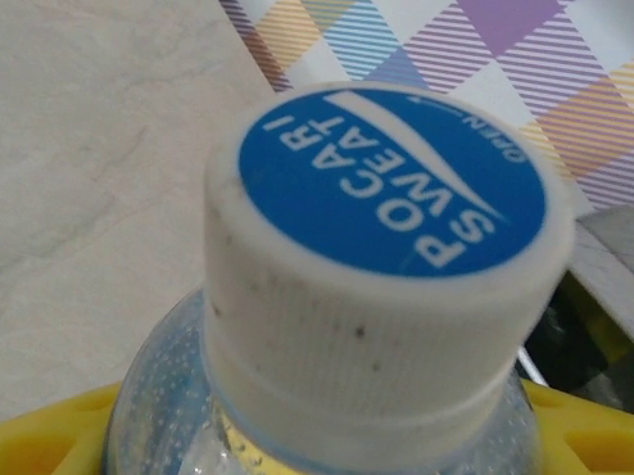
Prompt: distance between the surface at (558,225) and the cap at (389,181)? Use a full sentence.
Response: The cap at (389,181) lies at a distance from the surface at (558,225) of about 19mm.

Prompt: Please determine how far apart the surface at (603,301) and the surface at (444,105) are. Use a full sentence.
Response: The Euclidean distance from the surface at (603,301) to the surface at (444,105) measures 48mm.

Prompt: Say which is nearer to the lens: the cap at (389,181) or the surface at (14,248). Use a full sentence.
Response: Of the cap at (389,181) and the surface at (14,248), nearest the camera position is the cap at (389,181).

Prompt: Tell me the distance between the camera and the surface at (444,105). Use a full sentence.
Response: The estimated depth of the surface at (444,105) from the camera is 71mm.

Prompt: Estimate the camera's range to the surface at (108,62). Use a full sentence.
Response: The surface at (108,62) lies at roughly 519mm from the camera.

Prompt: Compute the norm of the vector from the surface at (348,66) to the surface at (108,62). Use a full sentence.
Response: The estimated distance from the surface at (108,62) to the surface at (348,66) is 333mm.

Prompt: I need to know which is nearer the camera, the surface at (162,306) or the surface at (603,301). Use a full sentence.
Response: Measured from the camera, the closer of the surface at (162,306) and the surface at (603,301) is the surface at (603,301).

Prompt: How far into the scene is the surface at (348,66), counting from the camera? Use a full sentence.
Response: The z-distance from the camera to the surface at (348,66) is 711mm.

